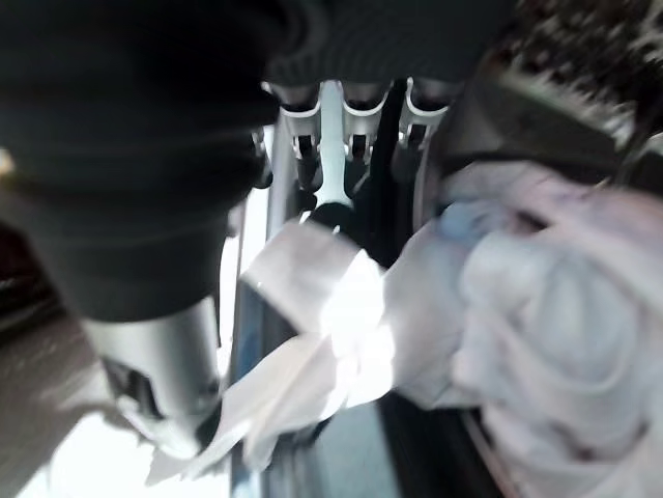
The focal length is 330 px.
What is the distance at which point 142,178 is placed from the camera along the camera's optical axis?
0.183 ft

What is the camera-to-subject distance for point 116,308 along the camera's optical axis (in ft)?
0.238

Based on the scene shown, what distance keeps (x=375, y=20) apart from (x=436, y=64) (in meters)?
0.019

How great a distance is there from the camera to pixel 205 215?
66mm

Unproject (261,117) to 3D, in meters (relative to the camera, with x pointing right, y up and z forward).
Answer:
(-0.010, 0.028, 0.062)

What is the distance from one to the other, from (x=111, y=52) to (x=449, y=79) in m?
0.067

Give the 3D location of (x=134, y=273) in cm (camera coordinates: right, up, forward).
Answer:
(-3.7, -0.2, 6.7)

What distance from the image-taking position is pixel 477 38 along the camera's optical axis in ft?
0.212

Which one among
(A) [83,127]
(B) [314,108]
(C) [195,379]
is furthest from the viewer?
(B) [314,108]

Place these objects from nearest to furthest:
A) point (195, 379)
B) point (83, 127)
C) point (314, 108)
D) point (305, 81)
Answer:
1. point (83, 127)
2. point (305, 81)
3. point (195, 379)
4. point (314, 108)

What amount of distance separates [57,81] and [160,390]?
0.072 meters

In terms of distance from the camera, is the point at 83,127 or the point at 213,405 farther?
the point at 213,405

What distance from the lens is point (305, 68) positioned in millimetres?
63

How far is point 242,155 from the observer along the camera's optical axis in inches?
2.59

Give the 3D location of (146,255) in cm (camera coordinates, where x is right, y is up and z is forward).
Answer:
(-3.4, 0.2, 6.6)

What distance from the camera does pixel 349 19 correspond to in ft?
0.184

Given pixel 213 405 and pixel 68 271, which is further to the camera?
pixel 213 405

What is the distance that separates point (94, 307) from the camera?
0.236 ft

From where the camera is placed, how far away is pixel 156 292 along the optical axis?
2.83 inches

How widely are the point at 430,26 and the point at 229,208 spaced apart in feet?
0.168

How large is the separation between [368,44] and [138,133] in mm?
43

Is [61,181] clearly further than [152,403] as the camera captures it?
No
